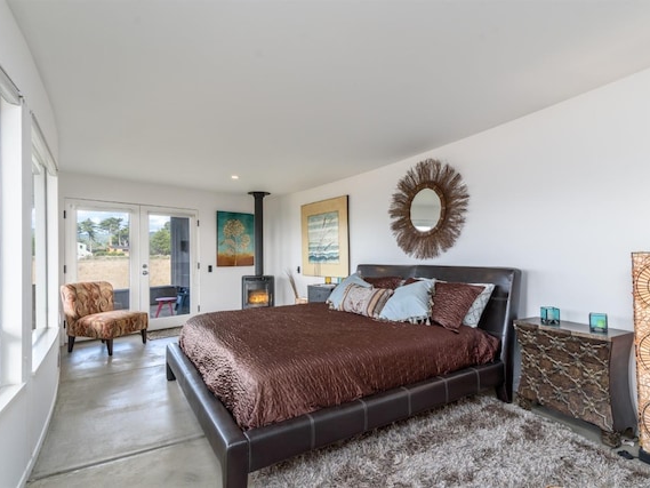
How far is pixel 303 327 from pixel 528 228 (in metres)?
2.10

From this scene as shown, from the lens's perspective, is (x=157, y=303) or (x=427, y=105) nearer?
(x=427, y=105)

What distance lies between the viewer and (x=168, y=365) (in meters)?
3.27

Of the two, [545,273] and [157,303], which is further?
[157,303]

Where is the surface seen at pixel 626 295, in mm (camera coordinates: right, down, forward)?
(2052, 350, 2335)

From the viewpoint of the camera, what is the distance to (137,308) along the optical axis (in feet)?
17.8

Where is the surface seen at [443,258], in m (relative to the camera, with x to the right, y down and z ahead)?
(1.27, 0.16, 3.66)

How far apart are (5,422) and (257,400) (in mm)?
1122

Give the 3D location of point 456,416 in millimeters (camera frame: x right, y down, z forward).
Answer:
(969, 1274, 2527)

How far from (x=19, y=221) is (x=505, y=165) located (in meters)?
3.55

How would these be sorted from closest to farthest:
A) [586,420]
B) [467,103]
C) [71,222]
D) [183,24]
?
[183,24] → [586,420] → [467,103] → [71,222]

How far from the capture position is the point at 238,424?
1.79 m

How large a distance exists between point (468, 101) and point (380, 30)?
1170 mm

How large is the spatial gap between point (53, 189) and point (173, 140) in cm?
115

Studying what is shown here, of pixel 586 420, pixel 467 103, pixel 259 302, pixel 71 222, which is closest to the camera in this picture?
pixel 586 420

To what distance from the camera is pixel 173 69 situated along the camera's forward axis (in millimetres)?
2161

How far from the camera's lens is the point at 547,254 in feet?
9.23

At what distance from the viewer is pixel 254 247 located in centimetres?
660

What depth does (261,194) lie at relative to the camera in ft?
20.1

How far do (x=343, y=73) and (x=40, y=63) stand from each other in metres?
1.87

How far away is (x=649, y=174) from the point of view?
225 cm

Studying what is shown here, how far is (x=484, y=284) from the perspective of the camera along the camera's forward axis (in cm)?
303

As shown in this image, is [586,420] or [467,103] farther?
[467,103]
